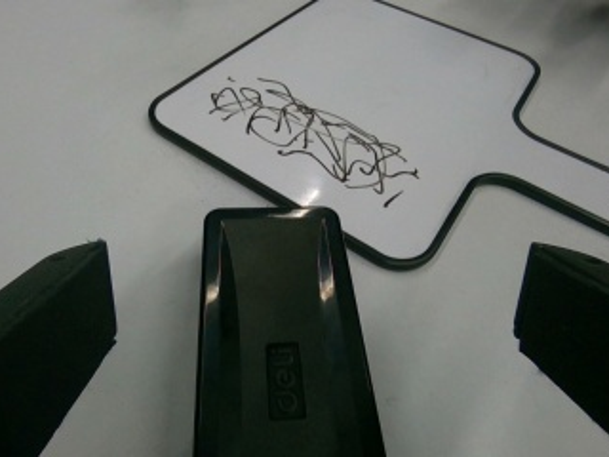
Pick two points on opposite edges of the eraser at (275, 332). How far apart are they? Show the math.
True size ~ 4.8 cm
Edges: (200, 332), (360, 332)
Size in the image = 360 - 200 = 160 px
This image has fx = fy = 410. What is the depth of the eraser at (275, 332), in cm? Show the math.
Depth = focal length * true size / size in the image = 410 * 4.8 / 160 = 12.3 cm
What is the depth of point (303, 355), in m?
0.122
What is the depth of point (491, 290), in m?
0.168
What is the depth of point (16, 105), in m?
0.221
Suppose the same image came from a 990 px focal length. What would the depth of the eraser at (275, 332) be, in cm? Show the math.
Depth = focal length * true size / size in the image = 990 * 4.8 / 160 = 29.7 cm
